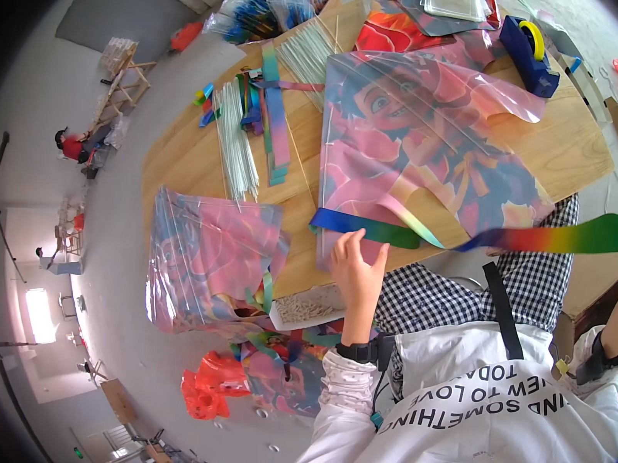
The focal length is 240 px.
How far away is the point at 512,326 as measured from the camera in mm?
279

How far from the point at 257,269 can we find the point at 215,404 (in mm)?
1419

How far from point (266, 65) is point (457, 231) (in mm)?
655

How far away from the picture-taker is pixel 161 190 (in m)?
0.725

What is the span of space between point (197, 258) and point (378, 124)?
0.572 metres

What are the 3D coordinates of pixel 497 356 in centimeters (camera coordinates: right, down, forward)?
(29.5, 20.1, 25.1)

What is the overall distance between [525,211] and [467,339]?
0.878ft

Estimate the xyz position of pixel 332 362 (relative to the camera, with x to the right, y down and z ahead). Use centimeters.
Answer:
(3.5, 21.9, 35.3)

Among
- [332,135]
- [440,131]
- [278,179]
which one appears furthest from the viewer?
[278,179]

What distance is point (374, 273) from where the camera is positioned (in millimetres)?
380

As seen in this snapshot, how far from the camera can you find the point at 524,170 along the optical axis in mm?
310

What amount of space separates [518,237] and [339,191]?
0.364 meters

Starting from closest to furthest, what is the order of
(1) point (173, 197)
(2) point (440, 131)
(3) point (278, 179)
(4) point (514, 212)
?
(4) point (514, 212) < (2) point (440, 131) < (3) point (278, 179) < (1) point (173, 197)

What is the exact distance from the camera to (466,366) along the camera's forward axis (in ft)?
0.877

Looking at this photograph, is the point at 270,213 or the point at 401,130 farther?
the point at 270,213

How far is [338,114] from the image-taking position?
0.469 meters

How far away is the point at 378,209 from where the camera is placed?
435 millimetres

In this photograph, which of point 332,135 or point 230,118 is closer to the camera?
point 332,135

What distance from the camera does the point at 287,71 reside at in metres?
0.540

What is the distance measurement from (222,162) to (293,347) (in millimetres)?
614

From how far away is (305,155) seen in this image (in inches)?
20.06

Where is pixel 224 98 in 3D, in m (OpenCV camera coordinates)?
(-0.272, -0.410, 0.624)

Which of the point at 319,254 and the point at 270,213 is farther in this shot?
the point at 270,213
